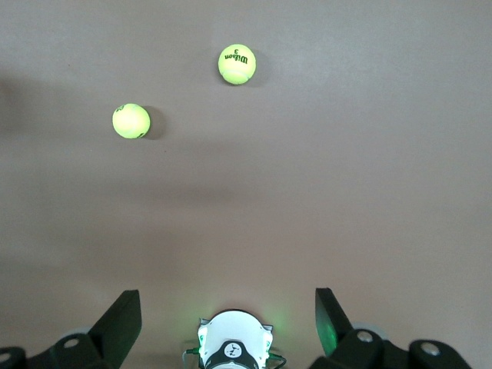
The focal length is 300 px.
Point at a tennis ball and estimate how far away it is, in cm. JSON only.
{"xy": [236, 59], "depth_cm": 51.5}
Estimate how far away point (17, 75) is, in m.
0.590
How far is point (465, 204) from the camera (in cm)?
63.8
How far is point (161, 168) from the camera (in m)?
0.638
